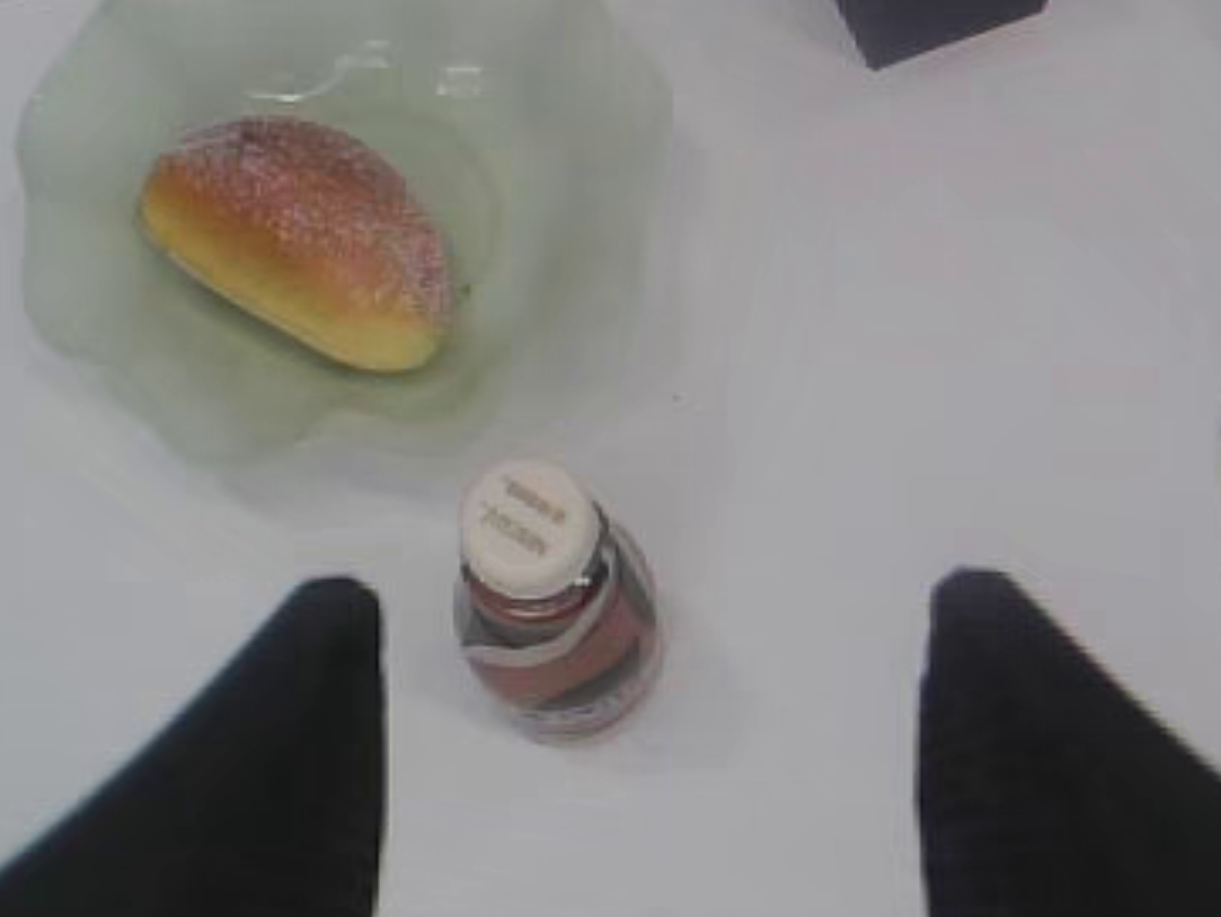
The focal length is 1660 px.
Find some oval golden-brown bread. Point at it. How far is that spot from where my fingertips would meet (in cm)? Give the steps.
Where the fingertips would meet: pixel (652, 696), depth ≈ 12.0 cm
Oval golden-brown bread: pixel (275, 211), depth ≈ 53.4 cm
Forward = object depth − fingertip depth = 53.4 − 12.0 = 41.4 cm
Right of the fingertips ≈ -11.3 cm
Down from the fingertips ≈ -4.6 cm
Total distance = √(forward² + right² + down²) = √(41.4² + (-11.3)² + (-4.6)²) = 43.2 cm
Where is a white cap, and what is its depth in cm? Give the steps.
Location: (532, 522)
Opposite edges: (479, 481), (575, 577)
Apparent size = √((575 − 479)² + (577 − 481)²) = 136 px
Actual size ≈ 3.1 cm
Distance = focal length × actual size / apparent size = 1660 × 3.1 / 136 = 37.8 cm
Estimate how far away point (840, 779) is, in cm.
51.6
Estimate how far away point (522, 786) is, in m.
0.520
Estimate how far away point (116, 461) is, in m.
0.571
